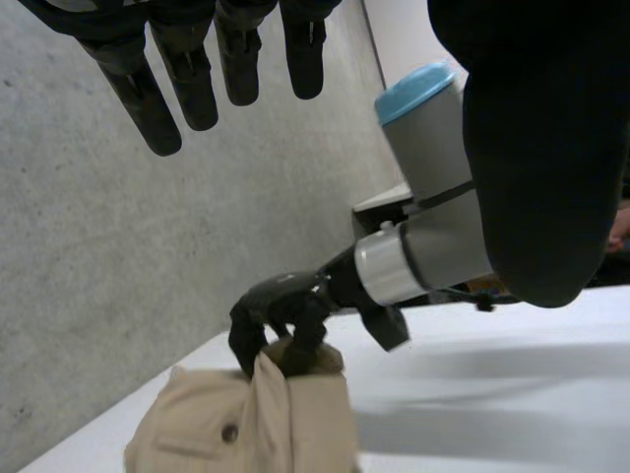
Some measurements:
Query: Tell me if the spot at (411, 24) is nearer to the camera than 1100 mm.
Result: no
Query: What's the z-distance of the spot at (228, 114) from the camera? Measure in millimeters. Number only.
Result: 1154
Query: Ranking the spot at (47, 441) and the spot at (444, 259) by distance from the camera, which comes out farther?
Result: spot at (47, 441)
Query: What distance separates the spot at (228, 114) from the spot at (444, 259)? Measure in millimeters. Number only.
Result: 988
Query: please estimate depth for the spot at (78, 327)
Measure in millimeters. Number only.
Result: 680
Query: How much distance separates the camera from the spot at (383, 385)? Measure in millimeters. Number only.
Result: 496
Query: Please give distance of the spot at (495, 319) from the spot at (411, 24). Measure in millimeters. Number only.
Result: 2309
